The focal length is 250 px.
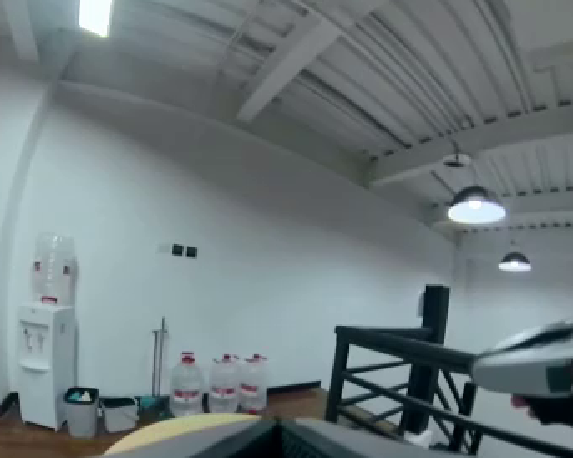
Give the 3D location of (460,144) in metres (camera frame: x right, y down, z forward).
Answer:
(1.683, -0.908, 2.288)

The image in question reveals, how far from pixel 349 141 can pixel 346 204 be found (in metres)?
0.725

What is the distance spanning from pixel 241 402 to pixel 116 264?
59.34 inches

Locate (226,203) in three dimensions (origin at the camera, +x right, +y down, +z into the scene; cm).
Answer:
(-50.8, -23.2, 215.7)

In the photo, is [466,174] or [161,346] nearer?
[161,346]

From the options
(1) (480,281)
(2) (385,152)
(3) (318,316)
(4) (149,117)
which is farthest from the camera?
(1) (480,281)

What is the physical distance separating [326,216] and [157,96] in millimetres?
1958

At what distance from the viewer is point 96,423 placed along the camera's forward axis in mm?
1000

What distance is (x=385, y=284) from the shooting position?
129.29 inches

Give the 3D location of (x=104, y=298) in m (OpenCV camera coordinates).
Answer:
(-1.298, 0.427, 1.480)

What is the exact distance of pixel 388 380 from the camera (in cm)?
268.6

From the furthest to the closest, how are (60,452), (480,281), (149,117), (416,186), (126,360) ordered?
(480,281)
(416,186)
(149,117)
(126,360)
(60,452)

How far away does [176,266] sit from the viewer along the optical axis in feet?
5.990

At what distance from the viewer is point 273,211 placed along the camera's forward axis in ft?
7.905

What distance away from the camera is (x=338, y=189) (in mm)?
2953

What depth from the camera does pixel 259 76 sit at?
1.966 metres

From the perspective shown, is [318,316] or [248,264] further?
[318,316]

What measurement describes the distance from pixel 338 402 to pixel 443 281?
4569 millimetres

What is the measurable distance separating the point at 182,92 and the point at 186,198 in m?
0.919

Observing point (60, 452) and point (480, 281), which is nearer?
point (60, 452)

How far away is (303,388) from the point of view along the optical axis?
2.293 meters

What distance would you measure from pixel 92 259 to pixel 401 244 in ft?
12.299

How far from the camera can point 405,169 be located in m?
2.788
